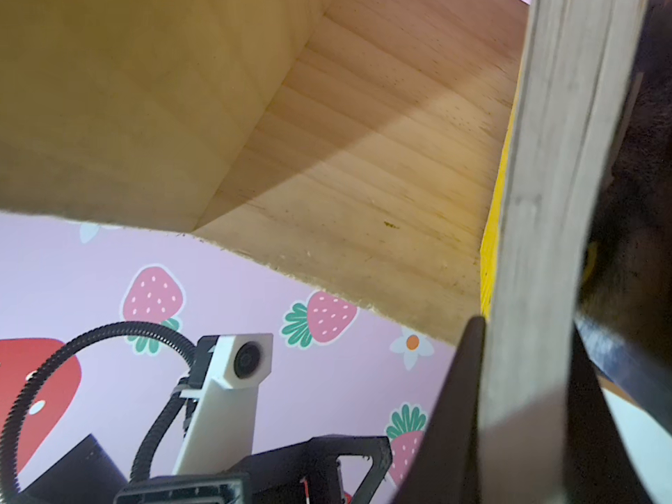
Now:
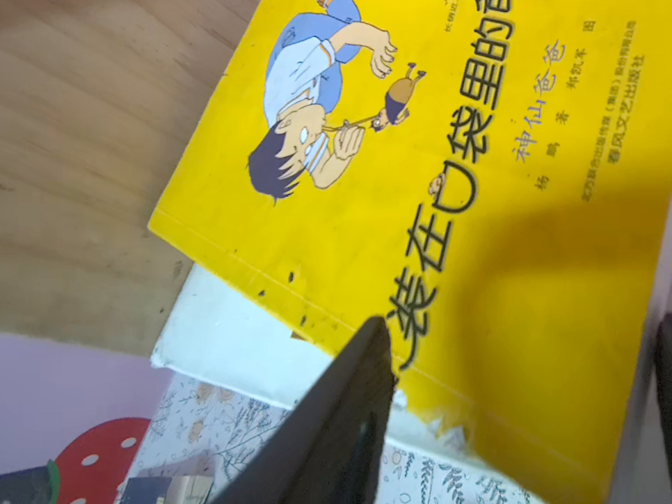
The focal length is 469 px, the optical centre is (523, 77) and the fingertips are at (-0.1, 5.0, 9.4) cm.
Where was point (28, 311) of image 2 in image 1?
[413, 311]
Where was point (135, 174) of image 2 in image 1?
[462, 215]
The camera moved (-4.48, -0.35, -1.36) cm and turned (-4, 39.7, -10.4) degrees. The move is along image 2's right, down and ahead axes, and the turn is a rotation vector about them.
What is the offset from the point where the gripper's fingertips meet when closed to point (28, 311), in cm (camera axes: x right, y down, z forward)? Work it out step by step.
In image 1: (413, 311)
Lens distortion: small
With the camera's turn undone = (413, 311) rotated by (4, -39.7, 10.4) degrees = (-158, 329)
Disparity in x = -158 - 28 = -186 px
Pixels from centre = -158 - 523 = -681 px
Depth = (focal length × move right - pixels from centre × move ahead) / disparity = (469 × (-4.48) - (-681) × (-1.36)) / (-186) = (-2101.12 - 926.16) / (-186) = -3027.28 / (-186) = 16.3 cm
Right of the camera ≈ -17.2 cm
Down from the camera ≈ 7.6 cm
From the fingertips = (right, down, depth) - fingertips = (-17.2, 7.6, 16.3) - (-0.1, 5.0, 9.4) = (-17.1, 2.6, 6.9) cm
Between the fingers? no
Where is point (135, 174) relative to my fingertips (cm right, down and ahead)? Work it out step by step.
In image 1: (462, 215)
Lens distortion: small
With the camera's turn undone = (462, 215) rotated by (4, -39.7, 10.4) degrees = (-12, 177)
Disparity in x = -12 - 135 = -147 px
Pixels from centre = -12 - 523 = -535 px
Depth = (focal length × move right - pixels from centre × move ahead) / disparity = (469 × (-4.48) - (-535) × (-1.36)) / (-147) = (-2101.12 - 727.6) / (-147) = -2828.72 / (-147) = 19.2 cm
Right of the camera ≈ -15.9 cm
Down from the camera ≈ 3.7 cm
From the fingertips = (right, down, depth) - fingertips = (-15.9, 3.7, 19.2) - (-0.1, 5.0, 9.4) = (-15.8, -1.3, 9.8) cm
Between the fingers? no
